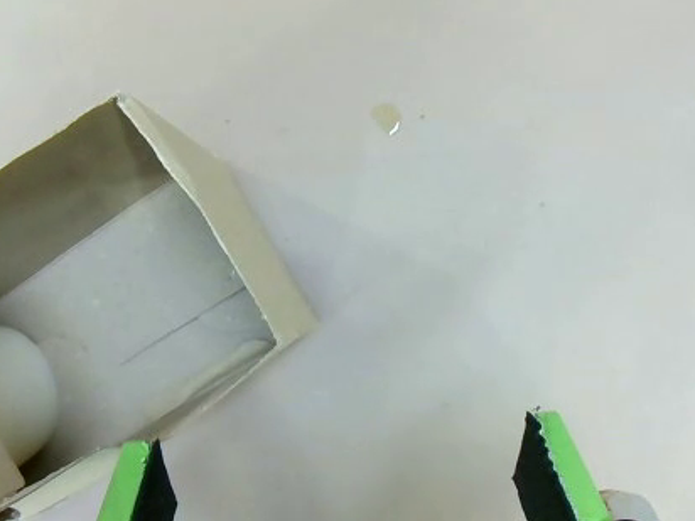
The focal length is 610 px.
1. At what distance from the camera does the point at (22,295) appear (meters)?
0.249
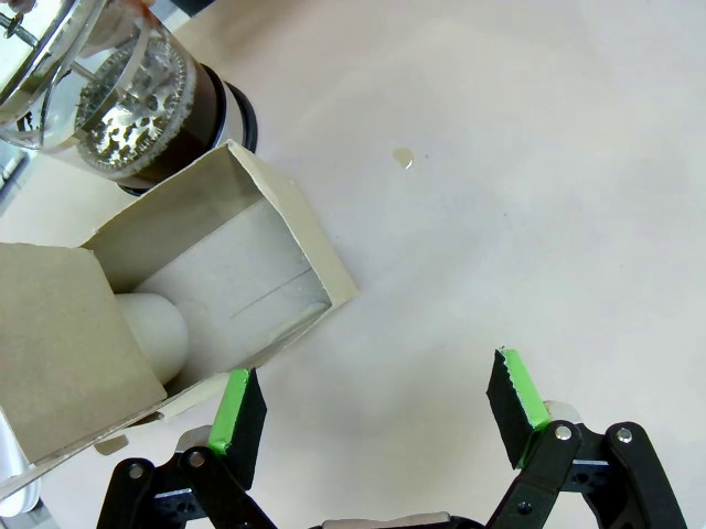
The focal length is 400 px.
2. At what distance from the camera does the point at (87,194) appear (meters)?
0.272
